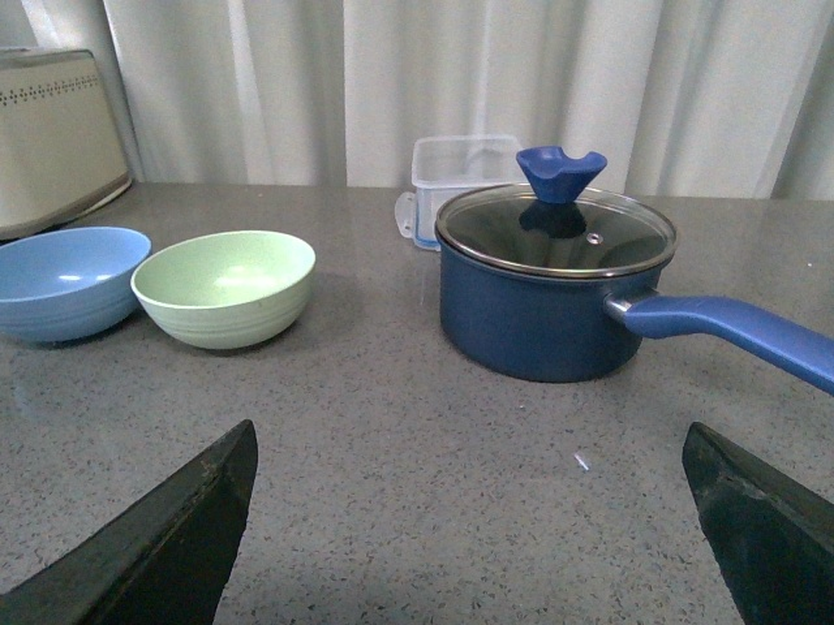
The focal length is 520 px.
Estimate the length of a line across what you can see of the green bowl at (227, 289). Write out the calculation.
Physical size ~ 12.6 cm
Opposite edges: (133, 289), (310, 289)
Size in pixels = 310 - 133 = 177 px
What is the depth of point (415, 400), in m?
0.344
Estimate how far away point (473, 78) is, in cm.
66.7
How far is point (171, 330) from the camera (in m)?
0.359
